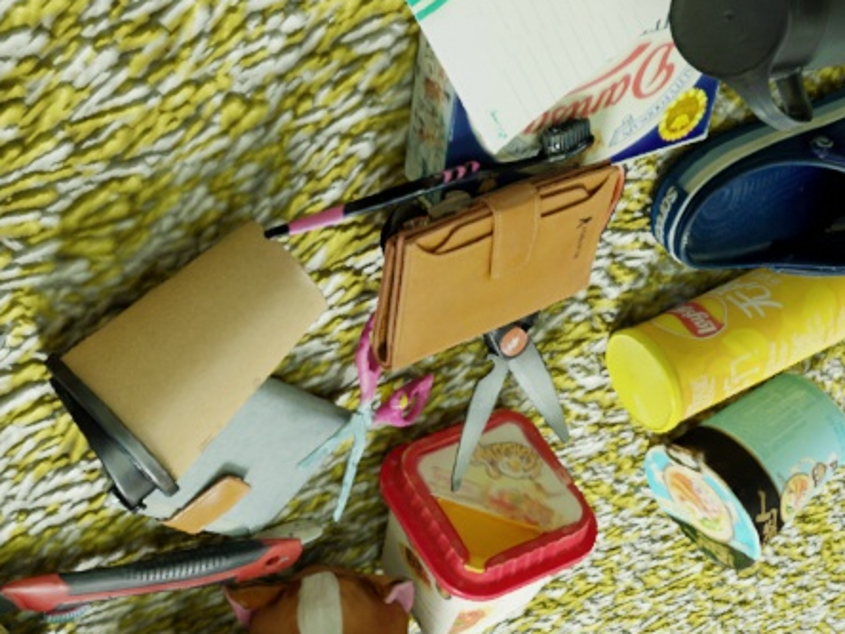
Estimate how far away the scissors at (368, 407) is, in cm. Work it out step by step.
Opposite edges: (371, 311), (333, 524)
Physical size across the view ≈ 12.4 cm
Apparent size = √((371 - 333)² + (524 - 311)²) = 216 px
Focal length ≈ 1750 px
Distance from the camera = focal length · physical size / apparent size = 1750 · 12.4 / 216 = 100.5 cm
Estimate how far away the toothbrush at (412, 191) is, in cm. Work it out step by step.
Opposite edges: (268, 239), (591, 124)
Physical size across the view ≈ 17.0 cm
Apparent size = √((591 - 268)² + (239 - 124)²) = 343 px
Distance from the camera = focal length · physical size / apparent size = 1750 · 17.0 / 343 = 86.7 cm
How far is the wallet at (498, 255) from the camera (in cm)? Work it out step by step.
Opposite edges: (375, 310), (615, 209)
Physical size across the view ≈ 13.8 cm
Apparent size = √((615 - 375)² + (310 - 209)²) = 260 px
Distance from the camera = focal length · physical size / apparent size = 1750 · 13.8 / 260 = 92.9 cm
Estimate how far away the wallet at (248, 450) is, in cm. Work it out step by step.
Opposite edges: (160, 521), (298, 387)
Physical size across the view ≈ 10.7 cm
Apparent size = √((298 - 160)² + (521 - 387)²) = 192 px
Distance from the camera = focal length · physical size / apparent size = 1750 · 10.7 / 192 = 97.5 cm
